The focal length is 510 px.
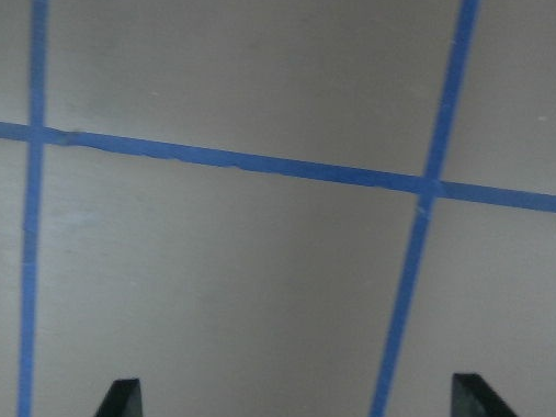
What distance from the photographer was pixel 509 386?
33.3 centimetres

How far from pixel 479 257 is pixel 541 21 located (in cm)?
13.8

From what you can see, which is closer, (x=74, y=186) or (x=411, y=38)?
(x=411, y=38)

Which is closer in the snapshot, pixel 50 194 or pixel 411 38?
pixel 411 38

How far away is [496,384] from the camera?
1.094ft

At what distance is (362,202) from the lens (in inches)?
12.11

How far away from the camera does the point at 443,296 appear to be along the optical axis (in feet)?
1.050

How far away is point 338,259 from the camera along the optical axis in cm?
31.7

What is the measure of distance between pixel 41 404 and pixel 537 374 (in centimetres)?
33.4

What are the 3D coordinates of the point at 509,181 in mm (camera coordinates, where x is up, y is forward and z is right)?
(16, 302, 135)

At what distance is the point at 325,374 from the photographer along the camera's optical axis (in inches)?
13.24

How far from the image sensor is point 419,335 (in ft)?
1.073

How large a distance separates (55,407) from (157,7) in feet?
0.907

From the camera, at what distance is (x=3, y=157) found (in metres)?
0.308

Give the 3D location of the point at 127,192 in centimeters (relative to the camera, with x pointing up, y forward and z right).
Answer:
(1.0, 31.1, -9.3)

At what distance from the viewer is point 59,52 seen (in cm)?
29.2

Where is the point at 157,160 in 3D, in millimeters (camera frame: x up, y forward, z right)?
(29, 306, -73)

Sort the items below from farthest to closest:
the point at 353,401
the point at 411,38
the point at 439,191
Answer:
the point at 353,401 → the point at 439,191 → the point at 411,38

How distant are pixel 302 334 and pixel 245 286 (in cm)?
4.9

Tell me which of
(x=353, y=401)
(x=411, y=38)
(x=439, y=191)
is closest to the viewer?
(x=411, y=38)

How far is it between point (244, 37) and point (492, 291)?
8.44 inches

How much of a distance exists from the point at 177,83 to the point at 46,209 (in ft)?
0.380

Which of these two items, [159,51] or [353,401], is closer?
[159,51]
